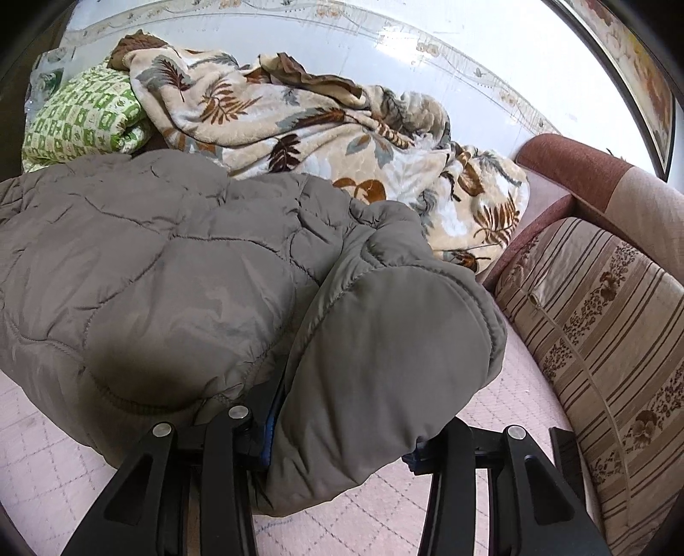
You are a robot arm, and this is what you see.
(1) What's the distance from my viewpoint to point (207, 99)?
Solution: 0.340 m.
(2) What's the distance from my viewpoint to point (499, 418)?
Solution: 0.272 m.
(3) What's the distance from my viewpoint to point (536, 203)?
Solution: 0.498 m.
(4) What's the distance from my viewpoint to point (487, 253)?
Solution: 0.477 m.
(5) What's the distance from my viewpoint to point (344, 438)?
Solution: 0.066 m.
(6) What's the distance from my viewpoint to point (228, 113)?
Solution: 0.381 m.
